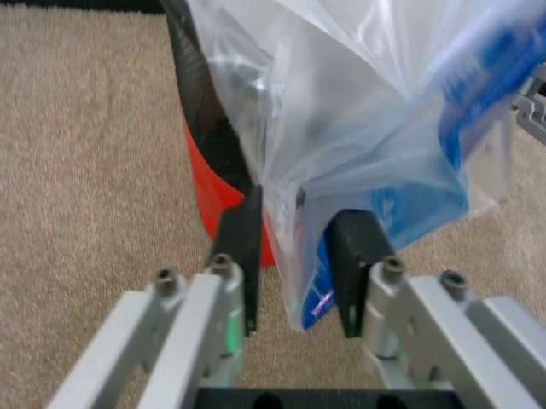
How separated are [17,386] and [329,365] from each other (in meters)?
0.32

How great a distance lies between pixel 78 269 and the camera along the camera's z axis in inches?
12.29

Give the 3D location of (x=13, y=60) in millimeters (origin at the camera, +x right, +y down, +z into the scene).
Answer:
(-355, -152, 378)

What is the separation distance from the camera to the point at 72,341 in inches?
11.37

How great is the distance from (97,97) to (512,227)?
687 mm

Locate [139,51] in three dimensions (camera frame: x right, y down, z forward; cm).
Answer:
(-20.6, -18.3, 43.1)

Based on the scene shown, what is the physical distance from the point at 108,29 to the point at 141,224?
0.26m

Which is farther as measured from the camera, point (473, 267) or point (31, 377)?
point (473, 267)

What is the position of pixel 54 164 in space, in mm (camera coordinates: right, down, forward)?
(-274, -40, 346)

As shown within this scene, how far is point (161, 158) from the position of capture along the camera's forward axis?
0.38 metres

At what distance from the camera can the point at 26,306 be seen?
289 millimetres

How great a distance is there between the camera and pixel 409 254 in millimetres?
411

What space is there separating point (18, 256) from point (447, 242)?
1.890 feet

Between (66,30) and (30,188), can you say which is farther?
(66,30)

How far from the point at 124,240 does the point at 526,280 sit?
0.60 m

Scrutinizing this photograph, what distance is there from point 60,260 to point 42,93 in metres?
0.19

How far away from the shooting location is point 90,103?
38.5 centimetres

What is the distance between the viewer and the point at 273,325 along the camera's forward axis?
1.105ft

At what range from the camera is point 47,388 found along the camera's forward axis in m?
0.27

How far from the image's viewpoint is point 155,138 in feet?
1.28

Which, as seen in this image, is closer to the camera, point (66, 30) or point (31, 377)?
point (31, 377)
